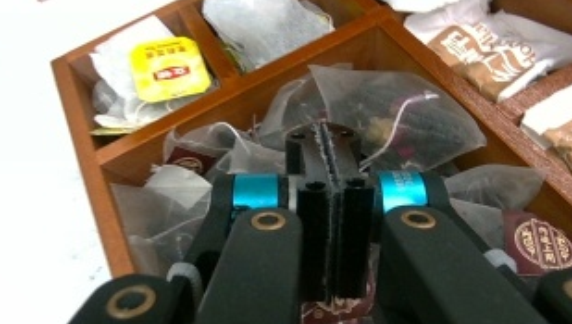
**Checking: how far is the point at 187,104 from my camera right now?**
15.1 cm

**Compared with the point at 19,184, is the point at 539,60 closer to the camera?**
Yes

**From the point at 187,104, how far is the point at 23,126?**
14.2 cm

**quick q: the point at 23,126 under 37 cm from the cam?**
Yes

